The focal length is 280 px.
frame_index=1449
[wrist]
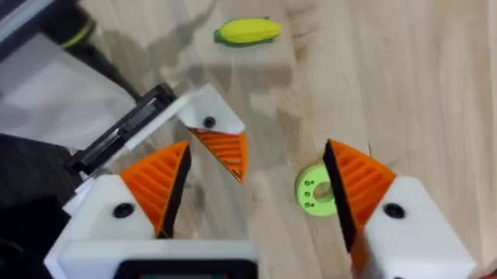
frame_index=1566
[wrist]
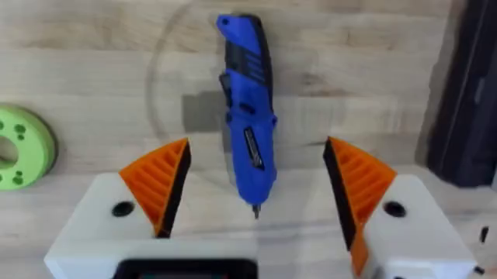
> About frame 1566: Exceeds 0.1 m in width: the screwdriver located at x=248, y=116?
nope
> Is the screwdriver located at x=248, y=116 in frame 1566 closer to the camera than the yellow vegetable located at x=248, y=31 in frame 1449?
yep
